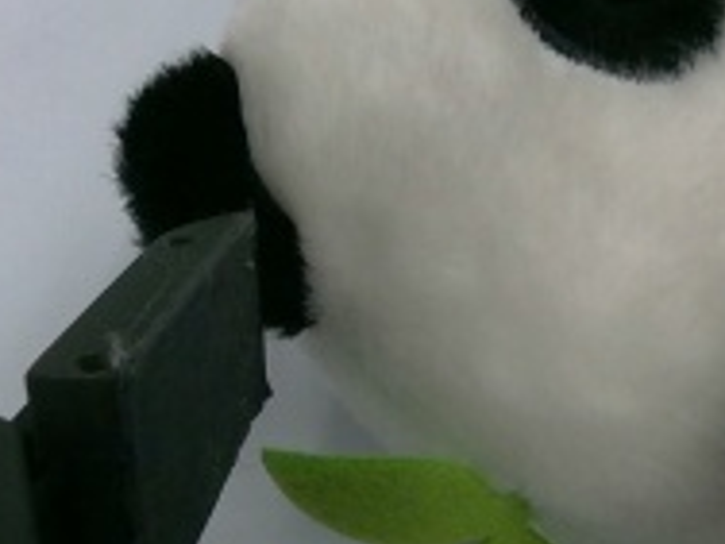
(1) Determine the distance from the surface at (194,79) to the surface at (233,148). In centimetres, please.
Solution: about 0.9 centimeters
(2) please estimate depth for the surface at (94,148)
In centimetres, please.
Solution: about 19.5 centimeters
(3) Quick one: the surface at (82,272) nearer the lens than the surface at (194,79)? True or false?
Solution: false
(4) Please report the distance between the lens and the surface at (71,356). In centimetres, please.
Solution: about 7.1 centimeters
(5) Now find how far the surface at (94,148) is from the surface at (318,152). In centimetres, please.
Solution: about 11.6 centimeters
